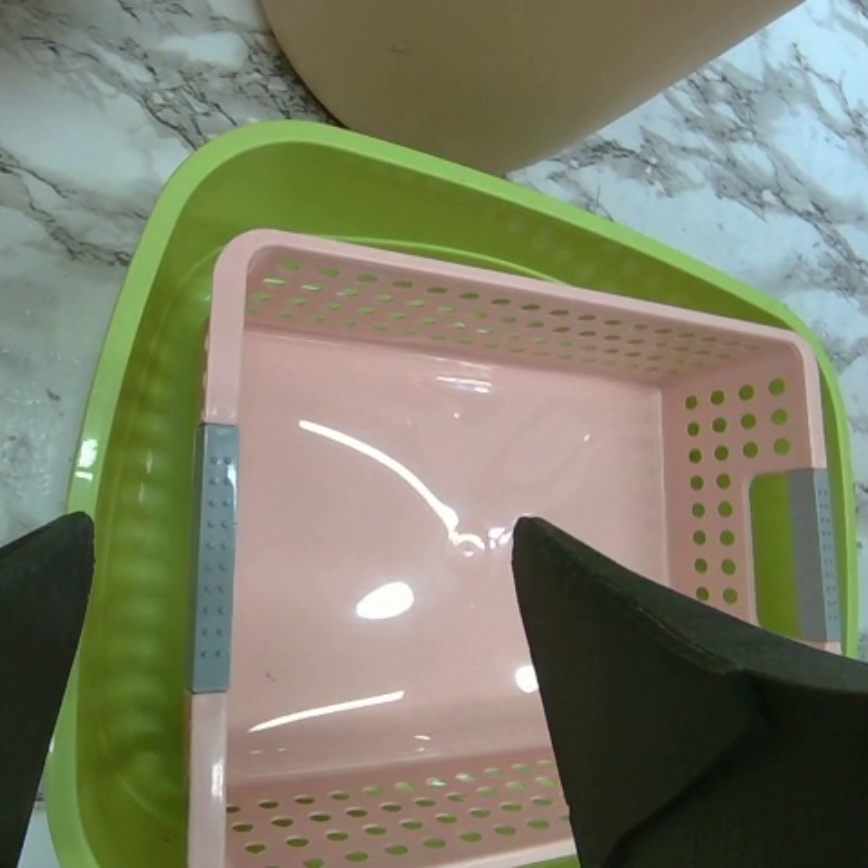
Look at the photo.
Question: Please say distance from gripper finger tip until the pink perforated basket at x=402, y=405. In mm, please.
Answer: 199 millimeters

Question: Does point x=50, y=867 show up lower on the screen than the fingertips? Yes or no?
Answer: Yes

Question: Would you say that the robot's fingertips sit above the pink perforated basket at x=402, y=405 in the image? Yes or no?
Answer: No

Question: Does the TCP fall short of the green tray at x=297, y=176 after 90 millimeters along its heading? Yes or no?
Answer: Yes

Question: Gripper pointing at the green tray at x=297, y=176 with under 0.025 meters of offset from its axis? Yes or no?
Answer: Yes

